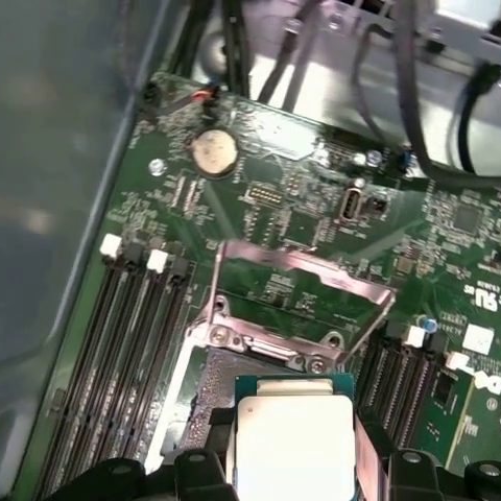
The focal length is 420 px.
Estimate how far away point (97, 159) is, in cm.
17.2
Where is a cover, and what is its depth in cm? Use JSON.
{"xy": [289, 259], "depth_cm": 19.3}
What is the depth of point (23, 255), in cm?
14.0
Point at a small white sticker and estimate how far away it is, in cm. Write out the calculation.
Location: (478, 338)
Edge pixels: (464, 335), (491, 342)
Size in pixels = sqrt((491 - 464)^2 + (342 - 335)^2) = 28 px
True size: about 1.4 cm
Distance = focal length * true size / size in pixels = 420 * 1.4 / 28 = 21.0 cm
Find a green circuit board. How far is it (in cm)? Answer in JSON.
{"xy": [284, 210], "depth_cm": 19.3}
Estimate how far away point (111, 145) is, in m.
0.18
